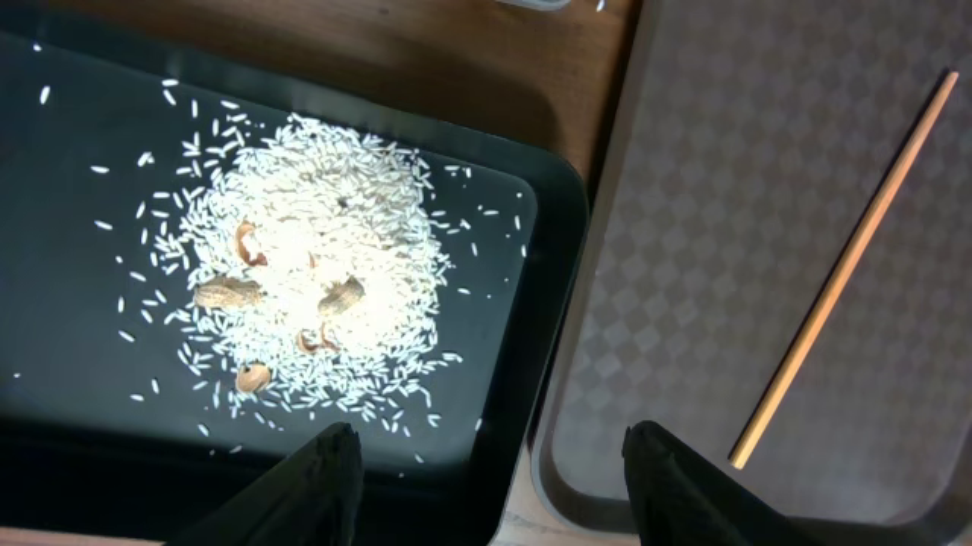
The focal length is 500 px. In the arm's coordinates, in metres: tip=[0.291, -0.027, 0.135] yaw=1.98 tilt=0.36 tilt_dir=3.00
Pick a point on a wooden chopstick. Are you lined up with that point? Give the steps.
Wooden chopstick: at (883, 199)
Where the gripper would land: (430, 301)
Gap right in the picture: about 0.245 m
Gap up in the picture: about 0.050 m
Picture right, in the arm's axes = (cos(yaw), sin(yaw)) = (cos(1.98), sin(1.98)) = (-0.398, 0.917)
Picture up, in the arm's axes = (-sin(yaw), cos(yaw)) = (-0.917, -0.398)
Move = gap right * picture right + gap up * picture up = 0.245 * (-0.398, 0.917) + 0.050 * (-0.917, -0.398) = (-0.143, 0.205) m
New position = tip + move = (0.291, -0.027) + (-0.143, 0.205) = (0.148, 0.178) m
Distance to move = sqrt((-0.143)^2 + 0.205^2) = 0.250 m
Lined up (within 0.02 m)? 0.250 >= 0.02, so no
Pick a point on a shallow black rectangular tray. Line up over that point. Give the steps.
Shallow black rectangular tray: at (107, 475)
Where the gripper would land: (430, 301)
Gap right in the picture: about -0.141 m
Gap up in the picture: about -0.072 m
Picture right, in the arm's axes = (cos(yaw), sin(yaw)) = (cos(1.98), sin(1.98)) = (-0.398, 0.917)
Picture up, in the arm's axes = (-sin(yaw), cos(yaw)) = (-0.917, -0.398)
Move = gap right * picture right + gap up * picture up = -0.141 * (-0.398, 0.917) + (-0.072) * (-0.917, -0.398) = (0.122, -0.101) m
New position = tip + move = (0.291, -0.027) + (0.122, -0.101) = (0.413, -0.128) m
Distance to move = sqrt(0.122^2 + (-0.101)^2) = 0.158 m
Lined up before the move (within 0.02 m)? 0.158 >= 0.02, so no
